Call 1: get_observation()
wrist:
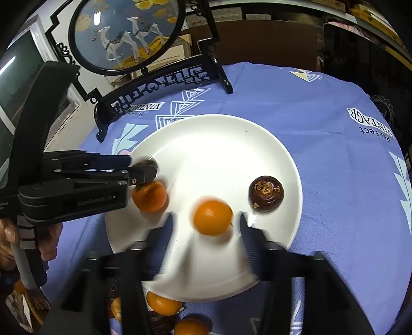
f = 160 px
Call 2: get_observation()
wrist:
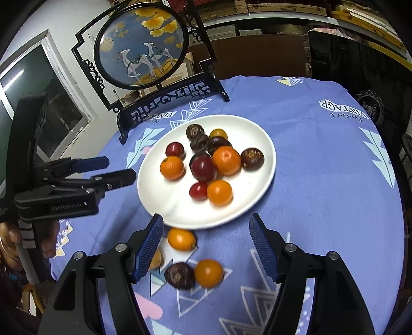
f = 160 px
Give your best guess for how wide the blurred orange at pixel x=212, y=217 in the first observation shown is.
Measured across, the blurred orange at pixel x=212, y=217 in the first observation shown comes to 33mm.
